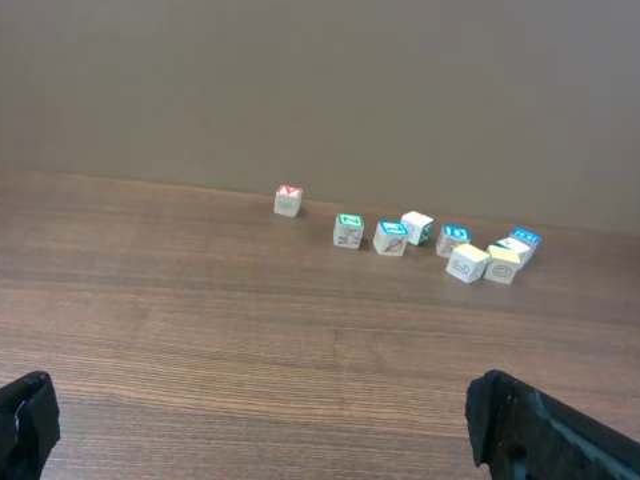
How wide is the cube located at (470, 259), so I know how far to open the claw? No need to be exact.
roughly 4 cm
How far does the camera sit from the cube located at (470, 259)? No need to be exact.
roughly 47 cm
